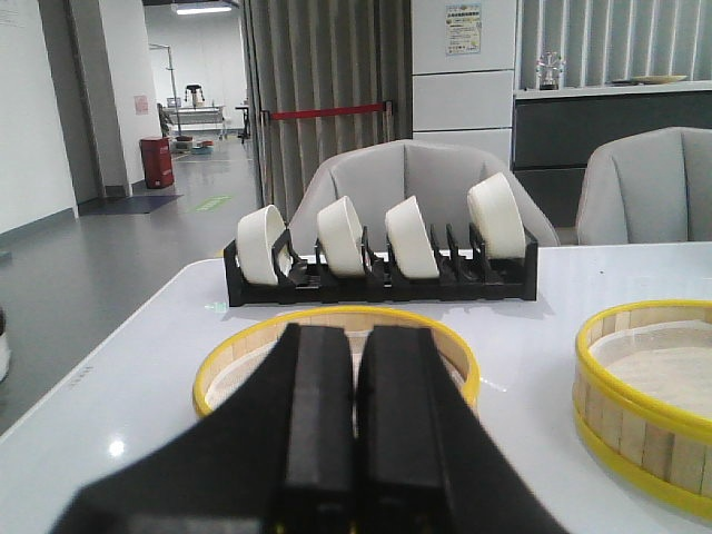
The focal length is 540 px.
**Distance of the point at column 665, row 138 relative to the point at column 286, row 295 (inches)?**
It comes to 32.9 in.

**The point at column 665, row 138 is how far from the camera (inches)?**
The camera is 42.7 in from the point at column 665, row 138.

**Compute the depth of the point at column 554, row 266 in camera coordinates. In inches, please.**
Looks like 32.3 in.

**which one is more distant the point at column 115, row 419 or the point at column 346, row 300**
It's the point at column 346, row 300.

